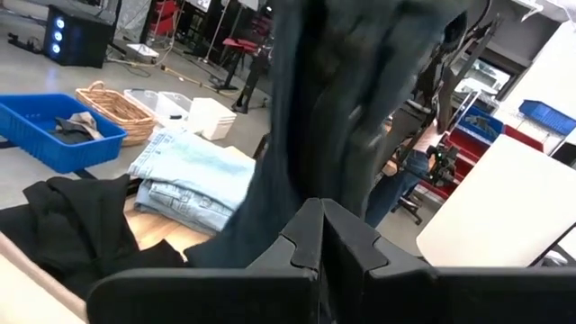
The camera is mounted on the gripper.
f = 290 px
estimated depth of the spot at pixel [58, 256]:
36 centimetres.
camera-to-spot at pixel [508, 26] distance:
340 centimetres.
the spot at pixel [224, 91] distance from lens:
379 centimetres.
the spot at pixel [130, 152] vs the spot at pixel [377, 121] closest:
The spot at pixel [377, 121].
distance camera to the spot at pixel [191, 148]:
66 centimetres.
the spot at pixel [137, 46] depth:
346 centimetres.
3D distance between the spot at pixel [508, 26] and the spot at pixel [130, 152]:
424 centimetres.
